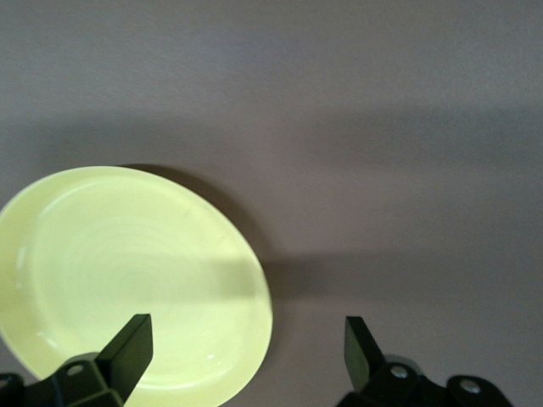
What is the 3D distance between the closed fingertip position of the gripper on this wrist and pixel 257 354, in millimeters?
64

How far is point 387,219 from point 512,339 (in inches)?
4.67

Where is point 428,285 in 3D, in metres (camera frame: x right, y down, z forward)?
(0.096, 0.050, 0.202)

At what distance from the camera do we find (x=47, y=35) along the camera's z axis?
6.92 inches

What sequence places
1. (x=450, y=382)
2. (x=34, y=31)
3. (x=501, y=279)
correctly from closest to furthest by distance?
(x=450, y=382) → (x=34, y=31) → (x=501, y=279)

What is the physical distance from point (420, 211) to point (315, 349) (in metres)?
0.115

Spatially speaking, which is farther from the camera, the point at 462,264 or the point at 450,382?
the point at 462,264

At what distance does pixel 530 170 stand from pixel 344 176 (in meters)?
0.101

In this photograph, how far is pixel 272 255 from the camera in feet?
0.670

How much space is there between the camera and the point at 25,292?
8.52 inches

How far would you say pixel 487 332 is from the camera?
0.686 ft

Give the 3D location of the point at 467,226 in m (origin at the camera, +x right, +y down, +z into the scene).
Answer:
(0.113, 0.013, 0.190)

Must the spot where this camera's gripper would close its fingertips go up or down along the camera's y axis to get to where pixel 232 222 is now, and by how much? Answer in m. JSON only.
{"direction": "up", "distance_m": 0.049}

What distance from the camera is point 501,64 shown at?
16.5cm

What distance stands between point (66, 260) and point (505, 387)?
30.4cm

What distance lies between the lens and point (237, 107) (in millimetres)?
180

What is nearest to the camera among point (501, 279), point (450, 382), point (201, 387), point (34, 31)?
point (450, 382)

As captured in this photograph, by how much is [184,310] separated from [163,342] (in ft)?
0.104

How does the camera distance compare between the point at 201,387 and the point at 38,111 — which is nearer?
the point at 38,111

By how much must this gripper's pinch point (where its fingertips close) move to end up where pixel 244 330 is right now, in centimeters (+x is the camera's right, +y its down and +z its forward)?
(-0.8, 2.2, 5.1)

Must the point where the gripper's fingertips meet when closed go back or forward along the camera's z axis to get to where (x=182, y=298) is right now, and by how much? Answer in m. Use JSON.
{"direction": "forward", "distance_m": 0.049}

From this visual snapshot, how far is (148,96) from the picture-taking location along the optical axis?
0.595ft

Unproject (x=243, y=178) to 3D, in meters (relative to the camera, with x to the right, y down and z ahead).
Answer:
(-0.017, -0.015, 0.191)

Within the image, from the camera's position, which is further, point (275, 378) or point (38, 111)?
point (275, 378)

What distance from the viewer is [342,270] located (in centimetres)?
20.4

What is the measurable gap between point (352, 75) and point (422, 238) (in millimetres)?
102

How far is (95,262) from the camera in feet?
0.688
